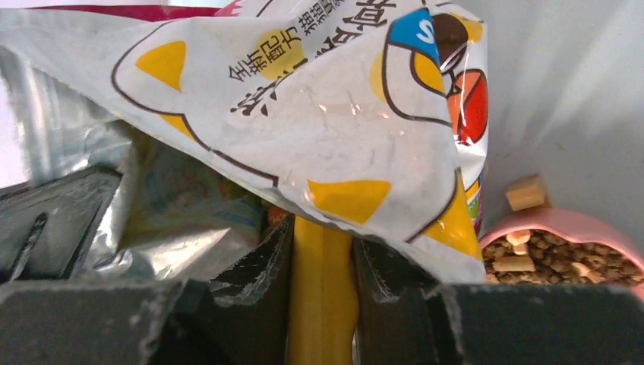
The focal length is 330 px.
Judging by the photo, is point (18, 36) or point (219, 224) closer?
point (18, 36)

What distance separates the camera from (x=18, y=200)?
14.7cm

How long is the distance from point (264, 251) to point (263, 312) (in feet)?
0.12

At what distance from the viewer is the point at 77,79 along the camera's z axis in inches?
4.13

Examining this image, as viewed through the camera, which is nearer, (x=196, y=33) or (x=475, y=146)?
(x=196, y=33)

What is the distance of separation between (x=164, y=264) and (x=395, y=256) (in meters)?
0.15

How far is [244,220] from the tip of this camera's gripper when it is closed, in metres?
0.09

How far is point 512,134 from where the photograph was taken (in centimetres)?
27.2

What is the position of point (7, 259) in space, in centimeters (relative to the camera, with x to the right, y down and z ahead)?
(-15.2, 3.6, 15.5)

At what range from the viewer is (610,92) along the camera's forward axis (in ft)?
0.75

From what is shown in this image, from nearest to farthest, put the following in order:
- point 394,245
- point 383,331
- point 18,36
point 383,331 < point 394,245 < point 18,36

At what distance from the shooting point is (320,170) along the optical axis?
89 mm

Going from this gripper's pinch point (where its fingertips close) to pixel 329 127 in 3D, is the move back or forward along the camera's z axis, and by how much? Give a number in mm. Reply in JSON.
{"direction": "back", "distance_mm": 52}

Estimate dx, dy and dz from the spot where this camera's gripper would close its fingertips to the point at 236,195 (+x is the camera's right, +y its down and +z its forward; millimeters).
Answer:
(-63, -8, 85)

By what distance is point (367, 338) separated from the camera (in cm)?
7.9

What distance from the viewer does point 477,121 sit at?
0.456ft

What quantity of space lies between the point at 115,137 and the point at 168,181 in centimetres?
4.8

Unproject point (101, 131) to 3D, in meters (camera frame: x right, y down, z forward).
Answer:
(-0.113, -0.026, 0.164)

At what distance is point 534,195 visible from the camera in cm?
23.5

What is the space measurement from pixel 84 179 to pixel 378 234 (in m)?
0.15

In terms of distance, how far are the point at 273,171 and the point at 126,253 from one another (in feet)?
0.47

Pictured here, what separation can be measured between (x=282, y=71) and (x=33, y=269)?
0.533 ft

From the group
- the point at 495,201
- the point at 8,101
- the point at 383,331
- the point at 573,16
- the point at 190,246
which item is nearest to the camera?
the point at 383,331

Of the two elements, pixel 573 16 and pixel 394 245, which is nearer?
pixel 394 245

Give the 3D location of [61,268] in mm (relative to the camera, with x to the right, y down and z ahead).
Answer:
(-140, 45, 172)

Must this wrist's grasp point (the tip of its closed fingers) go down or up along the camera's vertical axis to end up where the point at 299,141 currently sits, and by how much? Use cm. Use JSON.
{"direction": "up", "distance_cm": 2.9}

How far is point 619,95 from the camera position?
8.91 inches
